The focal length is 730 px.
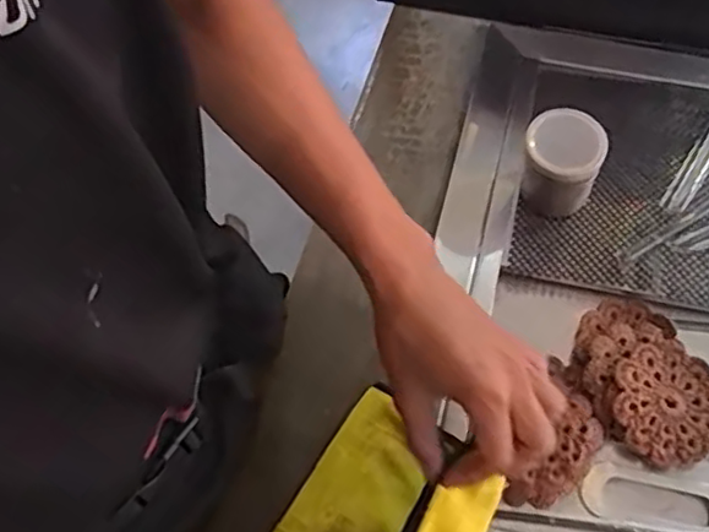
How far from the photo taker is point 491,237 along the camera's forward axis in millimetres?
649

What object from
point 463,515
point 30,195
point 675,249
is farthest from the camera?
point 675,249

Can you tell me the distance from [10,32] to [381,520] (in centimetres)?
44.5

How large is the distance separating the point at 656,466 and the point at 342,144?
0.35m

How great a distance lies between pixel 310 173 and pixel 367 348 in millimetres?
206

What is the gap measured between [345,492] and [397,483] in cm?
3.8

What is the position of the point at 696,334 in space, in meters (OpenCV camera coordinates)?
(0.297, 0.057, 0.616)

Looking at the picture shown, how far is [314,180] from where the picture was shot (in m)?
0.47

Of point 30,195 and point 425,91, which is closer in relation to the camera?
point 30,195

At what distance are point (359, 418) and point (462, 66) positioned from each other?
0.39 m

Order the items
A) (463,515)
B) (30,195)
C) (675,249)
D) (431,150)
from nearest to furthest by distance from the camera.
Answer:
(30,195)
(463,515)
(675,249)
(431,150)

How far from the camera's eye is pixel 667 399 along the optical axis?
22.48 inches

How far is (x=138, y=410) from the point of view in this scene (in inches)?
14.52

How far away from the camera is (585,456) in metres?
0.56

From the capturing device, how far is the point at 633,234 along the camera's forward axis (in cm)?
63.7

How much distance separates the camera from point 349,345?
0.63 metres

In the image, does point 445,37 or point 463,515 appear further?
point 445,37

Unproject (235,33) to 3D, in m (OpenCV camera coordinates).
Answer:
(-0.069, -0.141, 0.436)

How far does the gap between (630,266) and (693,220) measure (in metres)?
0.08

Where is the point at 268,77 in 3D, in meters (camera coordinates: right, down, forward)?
(-0.050, -0.115, 0.442)

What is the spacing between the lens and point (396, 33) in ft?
2.58

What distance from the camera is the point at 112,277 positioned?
30.0 centimetres
